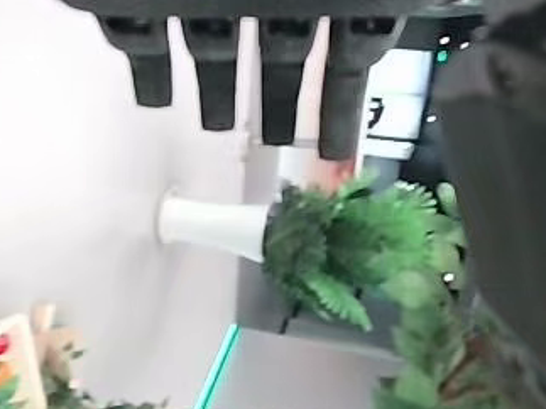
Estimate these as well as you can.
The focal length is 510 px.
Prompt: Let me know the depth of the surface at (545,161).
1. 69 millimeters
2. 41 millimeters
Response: 1. 69 millimeters

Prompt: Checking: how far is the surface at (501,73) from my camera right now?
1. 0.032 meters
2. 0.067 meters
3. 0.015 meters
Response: 2. 0.067 meters

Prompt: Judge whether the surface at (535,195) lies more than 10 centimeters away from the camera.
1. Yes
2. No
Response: 2. No

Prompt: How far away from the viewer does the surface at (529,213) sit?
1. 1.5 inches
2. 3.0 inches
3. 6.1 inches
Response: 2. 3.0 inches

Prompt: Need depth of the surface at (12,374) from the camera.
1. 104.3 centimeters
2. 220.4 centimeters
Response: 1. 104.3 centimeters

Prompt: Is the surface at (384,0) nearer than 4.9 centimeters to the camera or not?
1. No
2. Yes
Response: 1. No

